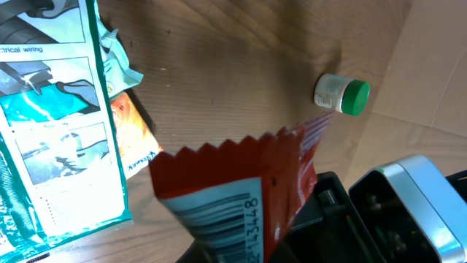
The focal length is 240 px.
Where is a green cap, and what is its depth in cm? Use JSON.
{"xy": [357, 90], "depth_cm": 42.4}
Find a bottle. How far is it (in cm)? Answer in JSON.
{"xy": [341, 91], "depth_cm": 43.6}
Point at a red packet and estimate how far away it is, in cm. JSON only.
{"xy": [234, 188], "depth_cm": 5.6}
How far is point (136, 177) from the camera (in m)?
0.259
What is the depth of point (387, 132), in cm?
79.5
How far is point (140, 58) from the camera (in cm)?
21.7
